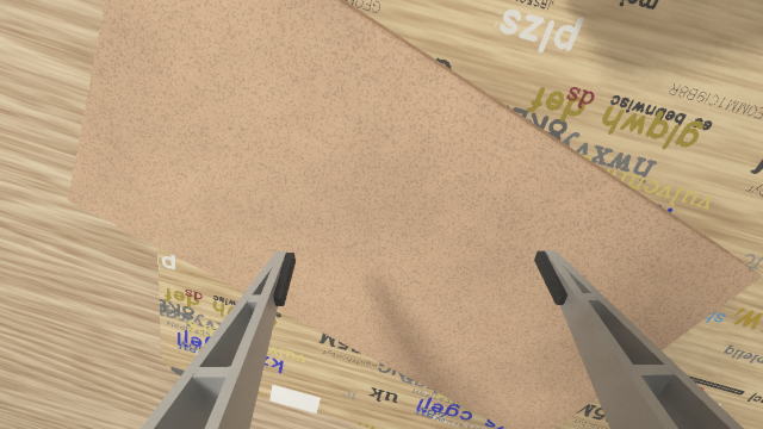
how far forward along the tool axis is the box seen at (x=378, y=197) relative to the finger tips
1. 2.7 inches
2. 1.6 inches
Answer: 2.
Quick one: depth of the spot at pixel (x=489, y=341)?
1. 1.5 inches
2. 2.5 inches
3. 6.9 inches
4. 4.2 inches
Answer: 3.
Which is nearer the fingertip pads, the spot at pixel (x=452, y=294) or the spot at pixel (x=358, y=424)?
1. the spot at pixel (x=358, y=424)
2. the spot at pixel (x=452, y=294)
Answer: 2.
How far sideways must you move the gripper to be aligned with the box seen at (x=378, y=197)? I need it in inches.
Answer: Left 0.4 inches
can u tell if the spot at pixel (x=489, y=341) is left or right of gripper
1. left
2. right
Answer: 2.
